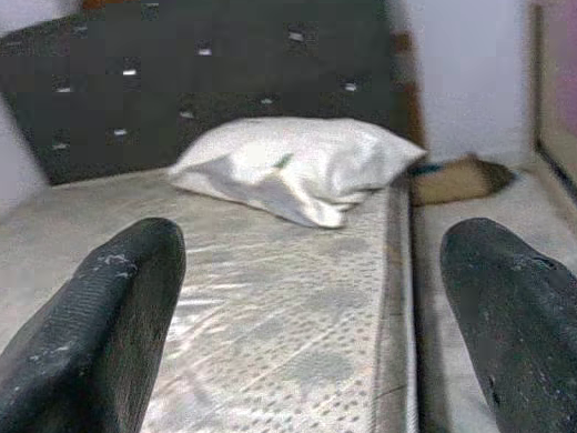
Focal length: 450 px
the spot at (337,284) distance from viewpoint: 75.3 cm
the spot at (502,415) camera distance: 8.0 cm
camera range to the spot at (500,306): 7.9 cm
